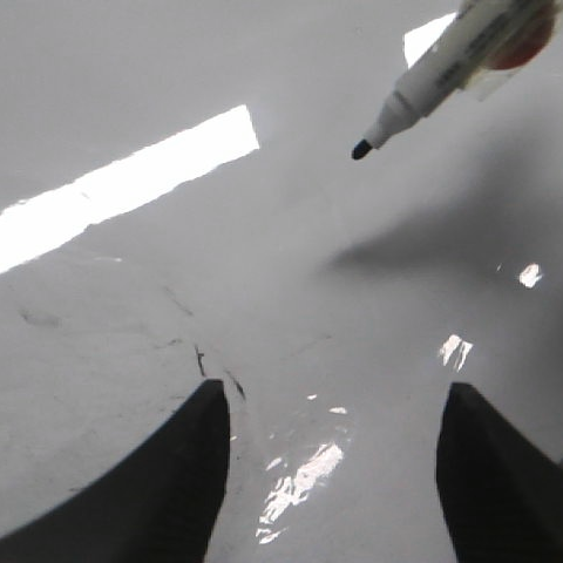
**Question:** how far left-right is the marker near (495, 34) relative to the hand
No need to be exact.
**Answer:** right by 5 centimeters

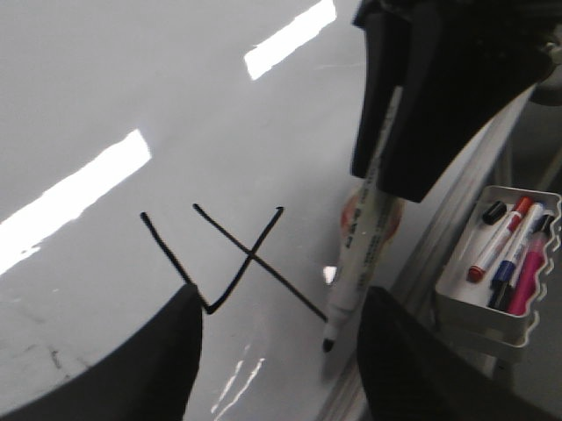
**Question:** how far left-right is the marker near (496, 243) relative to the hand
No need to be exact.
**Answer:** right by 25 centimeters

